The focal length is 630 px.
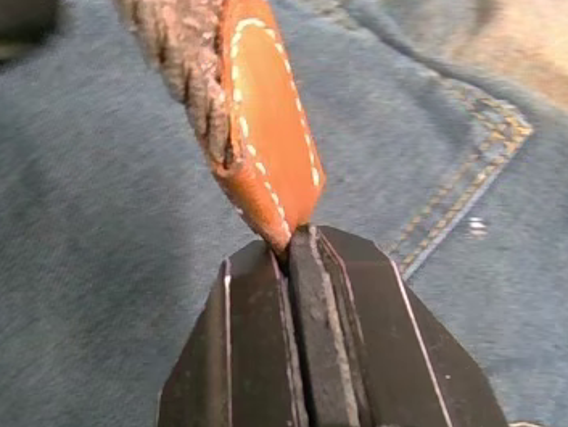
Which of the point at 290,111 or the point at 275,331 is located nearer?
the point at 275,331

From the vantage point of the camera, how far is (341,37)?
0.731 feet

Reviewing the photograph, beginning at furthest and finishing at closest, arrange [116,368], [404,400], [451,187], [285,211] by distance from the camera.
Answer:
[451,187] → [116,368] → [285,211] → [404,400]

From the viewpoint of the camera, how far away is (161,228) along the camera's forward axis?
0.180 m

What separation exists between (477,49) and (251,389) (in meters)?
0.200

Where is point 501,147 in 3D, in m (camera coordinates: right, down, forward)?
(0.072, -0.022, 0.217)

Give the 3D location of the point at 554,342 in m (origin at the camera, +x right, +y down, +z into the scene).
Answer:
(0.082, 0.039, 0.193)

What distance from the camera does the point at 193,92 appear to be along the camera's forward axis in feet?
0.253

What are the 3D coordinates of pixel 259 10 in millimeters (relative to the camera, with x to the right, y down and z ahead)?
(-3, -28, 90)

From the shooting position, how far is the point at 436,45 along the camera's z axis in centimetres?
23.0

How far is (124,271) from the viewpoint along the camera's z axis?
0.566ft

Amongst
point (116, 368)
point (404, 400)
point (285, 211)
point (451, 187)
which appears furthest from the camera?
point (451, 187)

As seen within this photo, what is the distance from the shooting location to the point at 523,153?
21.7 centimetres

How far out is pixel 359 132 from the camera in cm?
20.8

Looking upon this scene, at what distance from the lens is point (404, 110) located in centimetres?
21.5

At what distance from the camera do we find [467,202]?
0.677ft

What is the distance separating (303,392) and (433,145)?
0.161 metres

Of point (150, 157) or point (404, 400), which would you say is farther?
point (150, 157)

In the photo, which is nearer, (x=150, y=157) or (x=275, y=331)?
(x=275, y=331)

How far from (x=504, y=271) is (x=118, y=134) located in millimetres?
125

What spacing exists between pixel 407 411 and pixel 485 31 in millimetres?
206

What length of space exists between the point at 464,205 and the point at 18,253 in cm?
13.6

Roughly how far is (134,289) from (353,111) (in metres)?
0.092
